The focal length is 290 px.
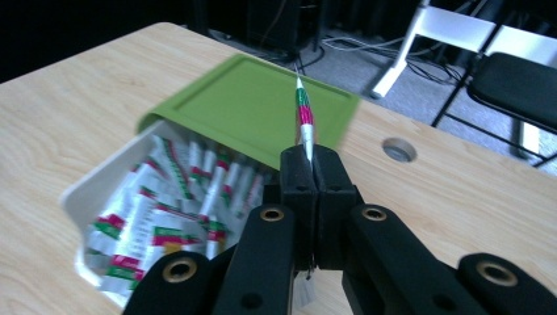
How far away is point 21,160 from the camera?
336 millimetres

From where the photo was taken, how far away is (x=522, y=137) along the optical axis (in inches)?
55.43

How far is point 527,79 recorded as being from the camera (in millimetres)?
962

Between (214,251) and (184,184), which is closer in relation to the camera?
(214,251)

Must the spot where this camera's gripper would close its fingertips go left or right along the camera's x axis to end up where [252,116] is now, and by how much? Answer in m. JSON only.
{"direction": "left", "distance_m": 0.029}

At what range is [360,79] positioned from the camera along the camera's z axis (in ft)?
5.535

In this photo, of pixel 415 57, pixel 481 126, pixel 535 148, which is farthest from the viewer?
pixel 415 57

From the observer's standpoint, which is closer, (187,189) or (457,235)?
(187,189)

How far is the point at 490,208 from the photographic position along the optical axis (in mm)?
351

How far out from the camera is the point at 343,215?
8.1 cm

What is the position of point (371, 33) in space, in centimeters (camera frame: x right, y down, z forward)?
(66.4, -88.4, 200.7)

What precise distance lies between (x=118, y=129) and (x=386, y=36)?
204.0 centimetres

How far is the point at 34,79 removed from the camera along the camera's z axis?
0.445 metres

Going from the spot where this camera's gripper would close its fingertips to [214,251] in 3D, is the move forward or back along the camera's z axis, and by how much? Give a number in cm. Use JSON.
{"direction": "forward", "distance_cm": 7.8}

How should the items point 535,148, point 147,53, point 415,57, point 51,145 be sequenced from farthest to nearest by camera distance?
point 415,57 → point 535,148 → point 147,53 → point 51,145

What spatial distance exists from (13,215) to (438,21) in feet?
6.258

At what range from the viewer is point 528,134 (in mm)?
1420

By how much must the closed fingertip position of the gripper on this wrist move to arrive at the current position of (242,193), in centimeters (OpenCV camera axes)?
(-3.6, 1.9, 10.7)

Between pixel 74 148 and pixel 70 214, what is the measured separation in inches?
8.10

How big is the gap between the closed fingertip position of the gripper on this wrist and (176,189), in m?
0.134

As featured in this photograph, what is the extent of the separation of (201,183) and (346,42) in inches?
80.95

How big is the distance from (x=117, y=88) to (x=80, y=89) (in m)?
0.052

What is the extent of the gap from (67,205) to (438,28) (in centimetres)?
189.6

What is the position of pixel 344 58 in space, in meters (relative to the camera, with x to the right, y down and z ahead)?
(0.441, -0.653, 1.858)

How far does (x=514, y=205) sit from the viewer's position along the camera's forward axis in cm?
35.8

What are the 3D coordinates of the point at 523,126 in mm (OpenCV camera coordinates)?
(1281, -165, 1472)

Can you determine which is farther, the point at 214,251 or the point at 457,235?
the point at 457,235
